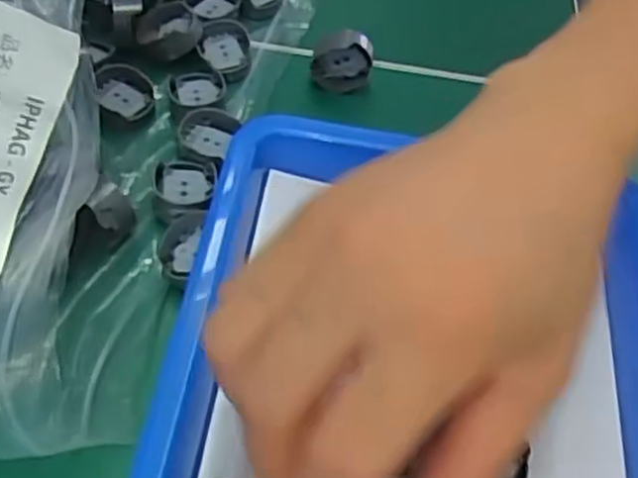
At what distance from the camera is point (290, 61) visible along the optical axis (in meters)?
0.35

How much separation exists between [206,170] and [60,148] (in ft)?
0.26

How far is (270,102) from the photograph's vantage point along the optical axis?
1.139 ft

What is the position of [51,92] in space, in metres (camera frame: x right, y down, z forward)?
(-0.078, -0.043, 0.214)

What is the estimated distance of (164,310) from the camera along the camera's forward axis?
10.77 inches

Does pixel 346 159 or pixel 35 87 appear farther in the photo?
pixel 346 159

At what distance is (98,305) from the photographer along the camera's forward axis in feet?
0.90

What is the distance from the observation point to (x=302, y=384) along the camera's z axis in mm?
182

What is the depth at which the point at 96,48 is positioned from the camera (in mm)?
336

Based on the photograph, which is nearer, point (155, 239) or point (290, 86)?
point (155, 239)

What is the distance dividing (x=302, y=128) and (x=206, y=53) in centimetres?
7.7

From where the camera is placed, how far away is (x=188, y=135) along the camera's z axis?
0.31 m

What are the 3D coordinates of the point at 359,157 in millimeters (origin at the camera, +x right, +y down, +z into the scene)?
(16, -33, 298)

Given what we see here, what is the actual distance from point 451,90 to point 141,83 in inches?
5.81

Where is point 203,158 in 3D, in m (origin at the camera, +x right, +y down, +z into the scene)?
(-0.047, -0.033, 0.300)

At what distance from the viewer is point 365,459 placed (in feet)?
0.55

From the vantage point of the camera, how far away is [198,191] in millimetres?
294

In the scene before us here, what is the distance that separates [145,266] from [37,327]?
0.04 metres

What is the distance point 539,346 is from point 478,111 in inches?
2.98

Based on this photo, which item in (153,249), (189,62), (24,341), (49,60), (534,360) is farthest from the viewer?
(189,62)

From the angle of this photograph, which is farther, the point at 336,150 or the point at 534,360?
the point at 336,150

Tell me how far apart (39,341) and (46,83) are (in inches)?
3.60

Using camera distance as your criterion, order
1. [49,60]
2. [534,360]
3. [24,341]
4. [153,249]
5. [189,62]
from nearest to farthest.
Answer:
[534,360] → [49,60] → [24,341] → [153,249] → [189,62]
